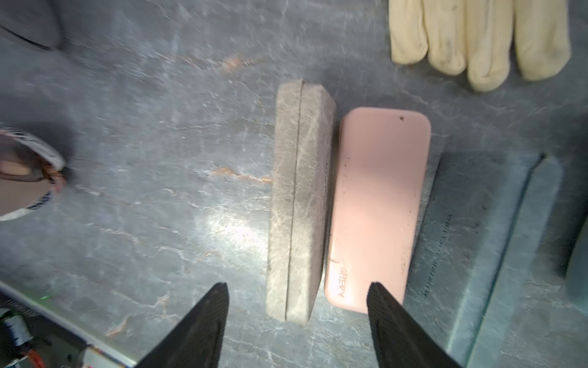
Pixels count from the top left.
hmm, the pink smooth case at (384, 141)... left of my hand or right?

right

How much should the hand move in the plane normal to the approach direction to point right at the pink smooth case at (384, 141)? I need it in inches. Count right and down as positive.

(2.7, -1.6)

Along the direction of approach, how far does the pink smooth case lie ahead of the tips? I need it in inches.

3.7

